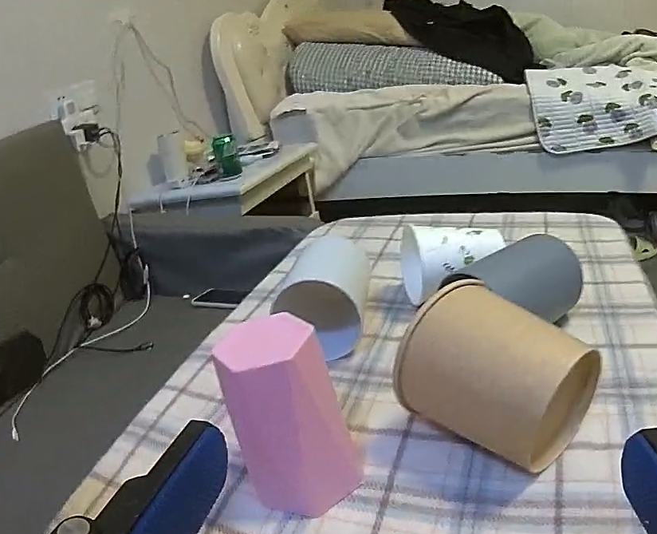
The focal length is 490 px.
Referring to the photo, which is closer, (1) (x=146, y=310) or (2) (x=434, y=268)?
(2) (x=434, y=268)

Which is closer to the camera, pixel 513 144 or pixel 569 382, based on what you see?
pixel 569 382

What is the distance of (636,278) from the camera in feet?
1.292

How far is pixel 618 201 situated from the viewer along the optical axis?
1550 mm

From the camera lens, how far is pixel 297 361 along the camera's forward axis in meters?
0.224

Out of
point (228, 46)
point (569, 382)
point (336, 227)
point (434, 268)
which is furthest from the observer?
point (228, 46)

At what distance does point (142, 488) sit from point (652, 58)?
6.410 ft

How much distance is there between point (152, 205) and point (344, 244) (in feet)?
3.333

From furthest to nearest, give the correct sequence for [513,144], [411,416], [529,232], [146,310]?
[513,144] → [146,310] → [529,232] → [411,416]

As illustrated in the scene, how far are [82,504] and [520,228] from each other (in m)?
0.526

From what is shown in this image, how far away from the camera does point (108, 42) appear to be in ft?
3.894

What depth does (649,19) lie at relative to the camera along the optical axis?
2175 millimetres

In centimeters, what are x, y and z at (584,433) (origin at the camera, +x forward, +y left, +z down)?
(25.0, -14.8, 9.9)

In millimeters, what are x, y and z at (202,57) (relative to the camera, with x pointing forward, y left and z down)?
(1590, 467, -729)

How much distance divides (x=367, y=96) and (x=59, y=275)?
1.134 m

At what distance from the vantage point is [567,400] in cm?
24.3

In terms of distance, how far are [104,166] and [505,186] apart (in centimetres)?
118.8

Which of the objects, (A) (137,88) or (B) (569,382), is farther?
(A) (137,88)

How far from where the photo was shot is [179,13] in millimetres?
1443

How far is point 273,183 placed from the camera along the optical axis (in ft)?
4.492

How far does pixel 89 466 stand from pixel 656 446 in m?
0.702

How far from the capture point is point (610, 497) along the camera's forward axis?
0.203 metres

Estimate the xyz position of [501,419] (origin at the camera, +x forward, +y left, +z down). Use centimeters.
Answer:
(21.9, -8.2, 7.4)
